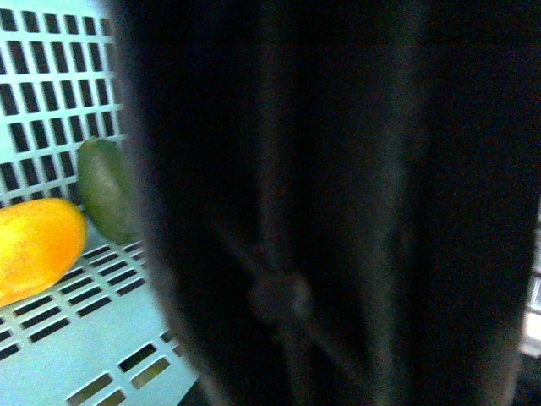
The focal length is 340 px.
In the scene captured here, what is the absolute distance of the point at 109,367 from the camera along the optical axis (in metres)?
0.204

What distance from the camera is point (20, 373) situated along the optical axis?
19.5 cm

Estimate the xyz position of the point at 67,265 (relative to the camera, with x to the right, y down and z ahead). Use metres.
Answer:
(-0.152, 0.043, 0.251)

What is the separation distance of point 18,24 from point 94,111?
7.1 cm

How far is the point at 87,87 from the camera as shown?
0.867ft

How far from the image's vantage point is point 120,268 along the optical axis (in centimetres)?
26.4

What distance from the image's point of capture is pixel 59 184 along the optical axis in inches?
10.56

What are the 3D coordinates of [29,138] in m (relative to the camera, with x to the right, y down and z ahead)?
(-0.177, -0.051, 0.246)

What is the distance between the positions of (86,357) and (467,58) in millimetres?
243

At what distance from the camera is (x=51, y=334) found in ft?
0.710

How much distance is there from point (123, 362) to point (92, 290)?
0.066 m

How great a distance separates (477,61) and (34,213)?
0.265 meters

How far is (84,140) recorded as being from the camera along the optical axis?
272mm

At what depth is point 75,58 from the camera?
252 mm

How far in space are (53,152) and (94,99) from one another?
5.3cm

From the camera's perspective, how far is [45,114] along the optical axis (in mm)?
249

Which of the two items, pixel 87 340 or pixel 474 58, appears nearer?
pixel 474 58

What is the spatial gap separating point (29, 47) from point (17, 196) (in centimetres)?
10.8

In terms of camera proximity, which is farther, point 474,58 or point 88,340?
point 88,340

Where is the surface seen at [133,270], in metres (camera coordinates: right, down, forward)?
(-0.107, 0.049, 0.263)
